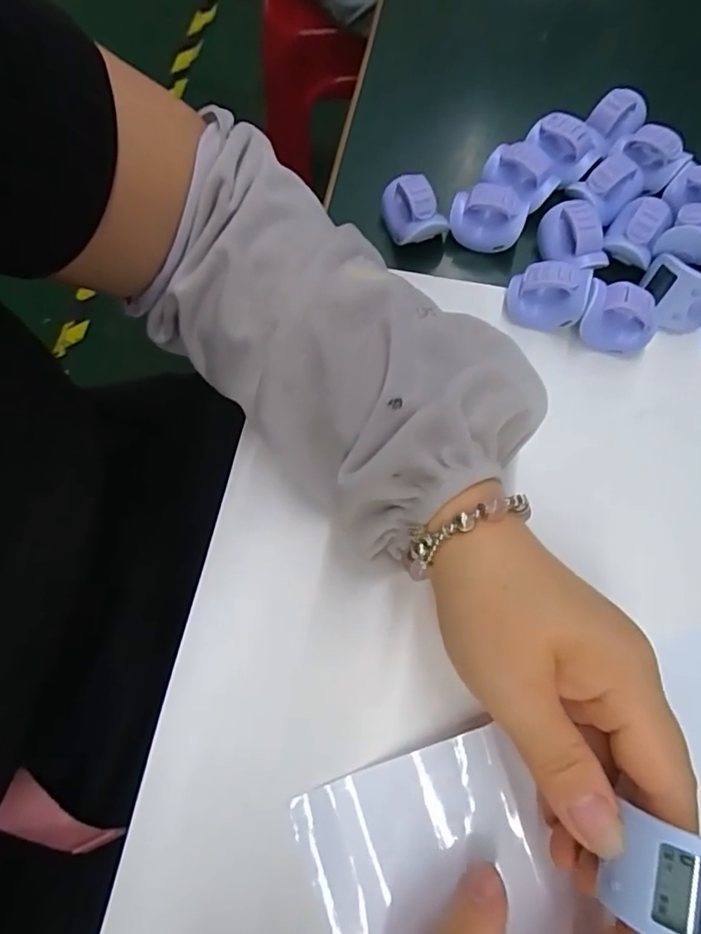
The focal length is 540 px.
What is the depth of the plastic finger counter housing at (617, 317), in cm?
28.0
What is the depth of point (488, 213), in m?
0.29
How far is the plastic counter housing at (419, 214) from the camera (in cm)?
30.4
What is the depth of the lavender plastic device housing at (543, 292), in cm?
28.6
